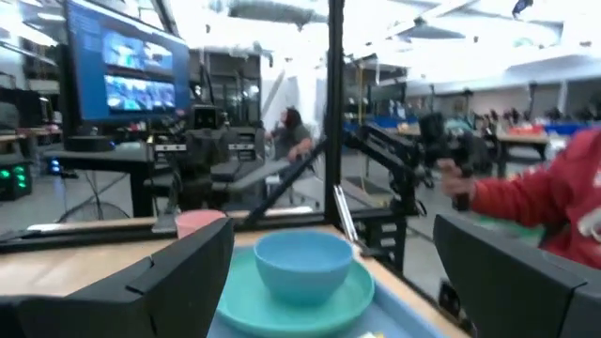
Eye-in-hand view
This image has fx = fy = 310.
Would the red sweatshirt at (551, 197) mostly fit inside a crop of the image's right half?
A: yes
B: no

A: yes

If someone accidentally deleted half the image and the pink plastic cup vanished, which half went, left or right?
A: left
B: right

A: left

